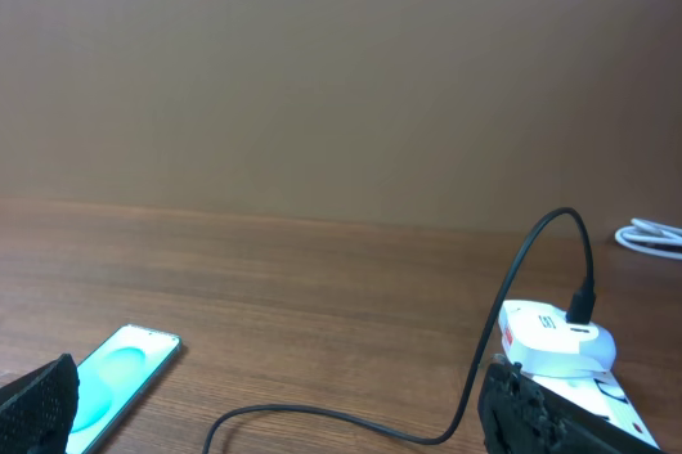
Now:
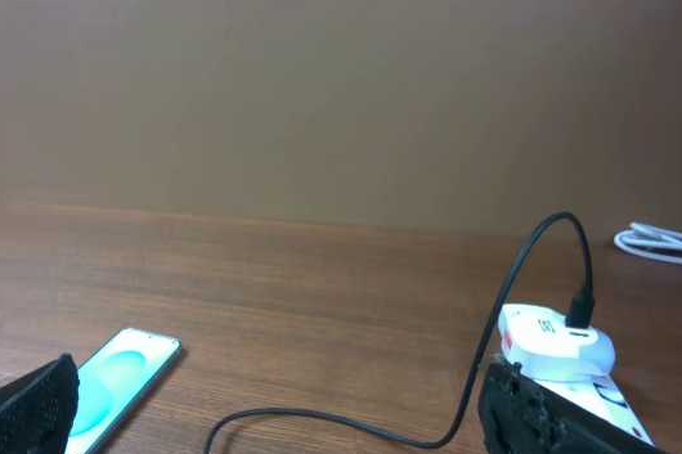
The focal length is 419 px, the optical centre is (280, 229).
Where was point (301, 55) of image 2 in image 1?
[301, 51]
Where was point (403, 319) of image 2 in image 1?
[403, 315]
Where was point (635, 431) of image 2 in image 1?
[635, 427]
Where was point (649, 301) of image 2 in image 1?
[649, 297]
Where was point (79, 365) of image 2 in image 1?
[78, 363]
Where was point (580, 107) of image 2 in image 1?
[582, 102]
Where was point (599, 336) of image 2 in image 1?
[599, 332]
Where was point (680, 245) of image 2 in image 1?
[681, 240]
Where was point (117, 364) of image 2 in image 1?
[117, 361]
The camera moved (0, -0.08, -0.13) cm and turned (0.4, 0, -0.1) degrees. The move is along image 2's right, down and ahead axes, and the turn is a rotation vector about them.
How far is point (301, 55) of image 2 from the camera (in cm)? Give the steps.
Same point in image 1: (301, 51)
Lens distortion: small
With the camera's turn undone = (301, 51) rotated by (-0.4, 0, 0.1) degrees = (301, 54)
Disparity in y = 54 - 55 = -1 px, too small to triangulate
Depth by eye: about 55.5 cm
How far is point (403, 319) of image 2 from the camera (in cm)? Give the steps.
Same point in image 1: (403, 315)
Lens distortion: small
With the camera's turn undone = (403, 315) rotated by (-0.4, 0, 0.1) degrees = (403, 318)
Disparity in y = 318 - 319 = -1 px, too small to triangulate
Depth by eye: about 42.7 cm
